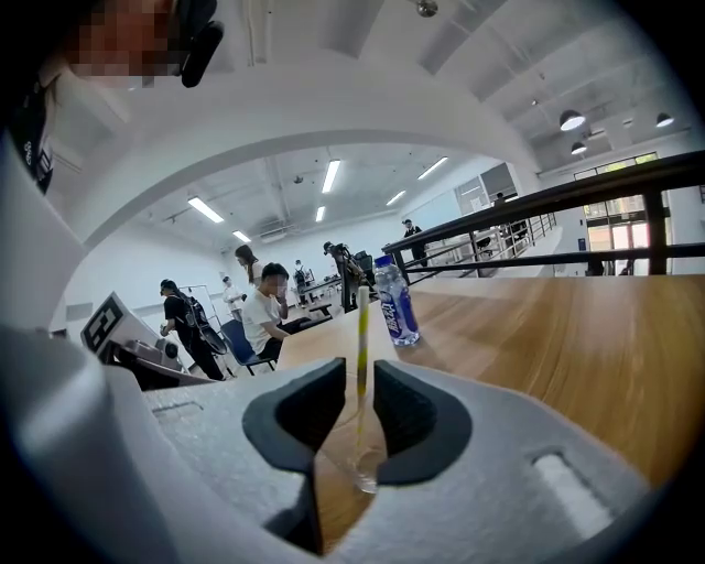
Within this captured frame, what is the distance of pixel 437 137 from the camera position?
163.4cm

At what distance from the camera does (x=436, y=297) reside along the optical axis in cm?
58.1

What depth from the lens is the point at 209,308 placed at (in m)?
3.682

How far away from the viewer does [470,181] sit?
3.957m

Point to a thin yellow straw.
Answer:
[361,332]

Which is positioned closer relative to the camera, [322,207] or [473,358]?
[473,358]

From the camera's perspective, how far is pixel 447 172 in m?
4.355

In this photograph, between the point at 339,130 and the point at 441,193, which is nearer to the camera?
the point at 339,130

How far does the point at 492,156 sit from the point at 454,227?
3416mm

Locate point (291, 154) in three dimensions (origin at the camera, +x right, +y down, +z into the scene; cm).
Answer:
(-131.2, -254.4, 283.6)

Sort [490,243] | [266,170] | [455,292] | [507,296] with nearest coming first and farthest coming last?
[507,296] → [455,292] → [266,170] → [490,243]

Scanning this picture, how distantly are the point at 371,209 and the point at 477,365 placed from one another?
19.738 feet

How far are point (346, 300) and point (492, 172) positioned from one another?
5387mm

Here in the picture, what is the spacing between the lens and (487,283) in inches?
20.19

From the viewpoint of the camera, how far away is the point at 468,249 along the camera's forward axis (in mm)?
3424

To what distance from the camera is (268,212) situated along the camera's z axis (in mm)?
4537

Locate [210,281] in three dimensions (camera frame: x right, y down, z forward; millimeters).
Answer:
(-4344, 82, 4101)

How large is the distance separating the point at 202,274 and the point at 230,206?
6.906 ft
